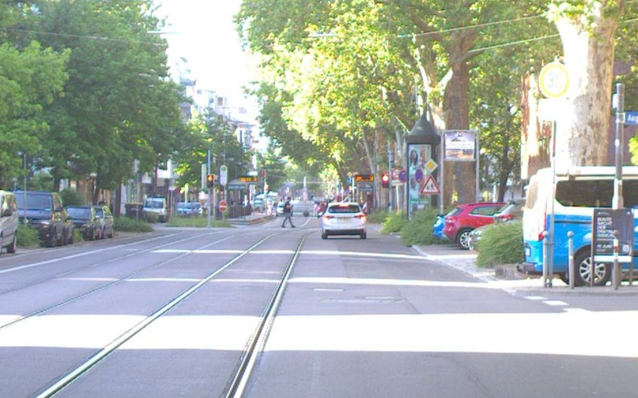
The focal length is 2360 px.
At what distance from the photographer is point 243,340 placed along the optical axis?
2473 centimetres

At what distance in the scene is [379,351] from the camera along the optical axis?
22.9 metres

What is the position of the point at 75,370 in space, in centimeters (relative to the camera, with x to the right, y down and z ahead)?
(-211, 148, 2050)

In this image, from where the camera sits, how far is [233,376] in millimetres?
19793

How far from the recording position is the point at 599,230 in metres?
40.0

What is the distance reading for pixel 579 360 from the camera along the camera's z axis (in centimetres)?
2168

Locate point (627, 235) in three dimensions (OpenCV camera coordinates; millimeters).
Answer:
(5067, 596, 38701)

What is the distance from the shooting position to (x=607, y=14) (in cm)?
5142

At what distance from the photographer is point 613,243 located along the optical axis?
38.7m

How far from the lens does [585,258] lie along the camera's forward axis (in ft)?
131

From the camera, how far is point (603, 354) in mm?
22354
